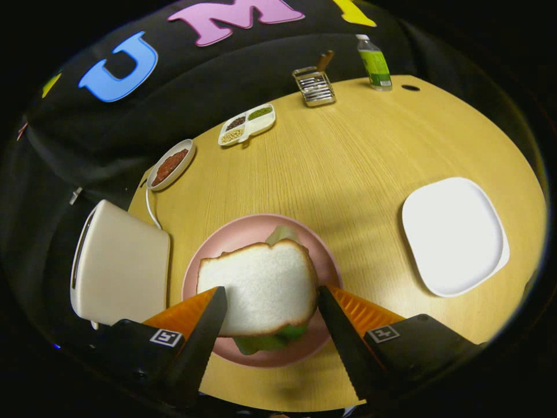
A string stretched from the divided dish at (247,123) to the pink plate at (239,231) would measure 14 in.
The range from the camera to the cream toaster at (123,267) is 7 in.
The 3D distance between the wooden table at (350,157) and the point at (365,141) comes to 2 in.
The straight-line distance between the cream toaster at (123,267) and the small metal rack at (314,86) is 21 in.
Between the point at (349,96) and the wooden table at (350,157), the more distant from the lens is the point at (349,96).
